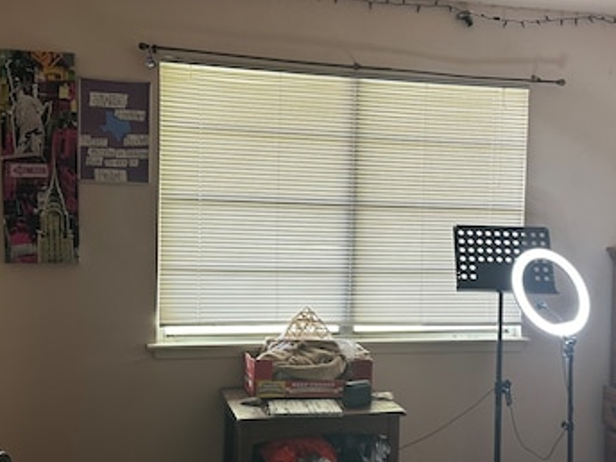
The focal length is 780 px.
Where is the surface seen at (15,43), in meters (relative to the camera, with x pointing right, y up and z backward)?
(-1.20, 0.77, -3.33)

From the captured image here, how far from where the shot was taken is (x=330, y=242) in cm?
363

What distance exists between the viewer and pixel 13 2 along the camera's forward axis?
333 cm

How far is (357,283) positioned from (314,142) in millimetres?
691

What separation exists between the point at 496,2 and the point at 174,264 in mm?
1945

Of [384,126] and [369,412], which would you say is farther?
[384,126]

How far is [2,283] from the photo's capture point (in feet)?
11.0

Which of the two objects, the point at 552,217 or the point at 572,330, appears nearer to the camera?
the point at 572,330

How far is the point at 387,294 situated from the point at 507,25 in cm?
143

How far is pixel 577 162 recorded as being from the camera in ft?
12.6

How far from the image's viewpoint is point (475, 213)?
3741 mm

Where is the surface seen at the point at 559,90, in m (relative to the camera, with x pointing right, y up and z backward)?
(1.25, 0.70, -3.81)

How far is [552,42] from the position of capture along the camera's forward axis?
3.80m

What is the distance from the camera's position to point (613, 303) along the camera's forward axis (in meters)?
3.84

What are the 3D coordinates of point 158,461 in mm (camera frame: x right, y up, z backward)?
(-661, -1025, -3478)

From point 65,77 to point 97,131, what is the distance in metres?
0.25

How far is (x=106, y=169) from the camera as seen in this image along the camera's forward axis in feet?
11.1

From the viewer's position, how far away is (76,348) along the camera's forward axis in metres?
3.41

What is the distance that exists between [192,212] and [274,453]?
3.72 ft

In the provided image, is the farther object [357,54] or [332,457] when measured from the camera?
[357,54]

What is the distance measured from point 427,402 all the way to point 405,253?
725 mm
